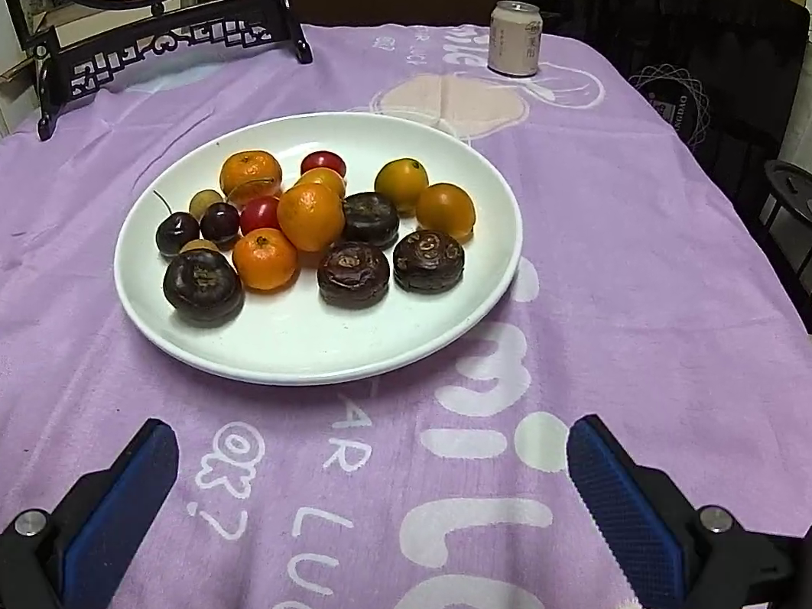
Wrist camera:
In Hebrew reading order, which of the pale can at (516, 25) or the orange at (312, 215) would be read first?
[A] the orange [B] the pale can
Answer: [B]
Would pushing the pale can at (516, 25) to the left, as seen from the camera, move it toward the orange at (312, 215)?
[A] no [B] yes
Answer: [B]
If an editor dragged the two together until they overlapped, respecting occlusion by depth, which of the pale can at (516, 25) or the orange at (312, 215) would get covered?
[A] the pale can [B] the orange
Answer: [A]
